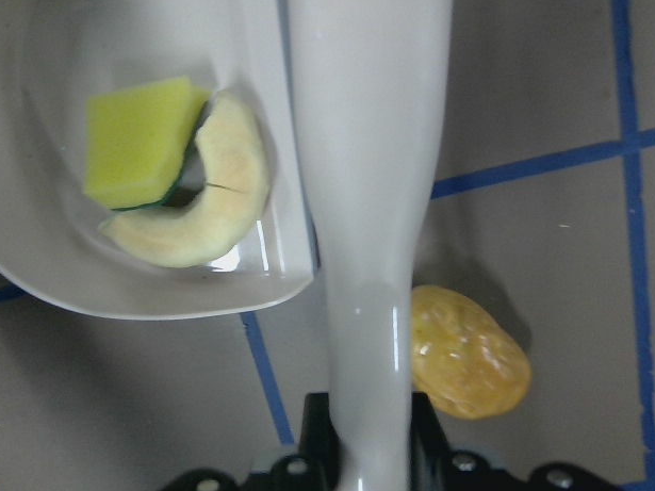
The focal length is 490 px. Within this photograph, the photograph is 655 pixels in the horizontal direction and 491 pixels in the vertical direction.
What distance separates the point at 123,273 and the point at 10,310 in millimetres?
107

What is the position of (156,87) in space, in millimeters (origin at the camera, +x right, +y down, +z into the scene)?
(-87, -80, 250)

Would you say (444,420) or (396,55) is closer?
(396,55)

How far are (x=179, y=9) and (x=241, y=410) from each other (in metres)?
0.250

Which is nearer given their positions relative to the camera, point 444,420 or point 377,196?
point 377,196

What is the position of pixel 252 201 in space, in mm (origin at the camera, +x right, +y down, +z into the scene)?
(-39, -23, 261)

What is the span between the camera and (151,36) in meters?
0.262

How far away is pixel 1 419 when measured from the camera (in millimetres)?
354

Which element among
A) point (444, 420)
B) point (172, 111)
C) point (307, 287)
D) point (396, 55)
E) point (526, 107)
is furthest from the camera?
point (444, 420)

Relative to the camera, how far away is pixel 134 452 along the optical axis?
13.90 inches

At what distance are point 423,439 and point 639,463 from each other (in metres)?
0.292

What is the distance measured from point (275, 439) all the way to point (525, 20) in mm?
303

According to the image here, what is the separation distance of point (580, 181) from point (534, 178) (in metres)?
0.027

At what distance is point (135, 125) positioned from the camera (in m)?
0.249

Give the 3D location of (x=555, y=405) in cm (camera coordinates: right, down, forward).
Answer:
(15.0, 10.5, 32.3)

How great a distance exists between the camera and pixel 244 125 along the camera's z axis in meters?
0.255

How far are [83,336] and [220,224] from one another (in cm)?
14.9

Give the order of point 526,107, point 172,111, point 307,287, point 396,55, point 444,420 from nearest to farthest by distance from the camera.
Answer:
point 396,55 → point 172,111 → point 526,107 → point 307,287 → point 444,420

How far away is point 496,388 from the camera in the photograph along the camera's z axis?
0.271m

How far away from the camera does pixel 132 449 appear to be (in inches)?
13.88

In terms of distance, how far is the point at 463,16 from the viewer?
260 mm

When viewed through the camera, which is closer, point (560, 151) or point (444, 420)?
point (560, 151)

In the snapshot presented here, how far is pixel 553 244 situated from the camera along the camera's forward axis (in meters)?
0.292
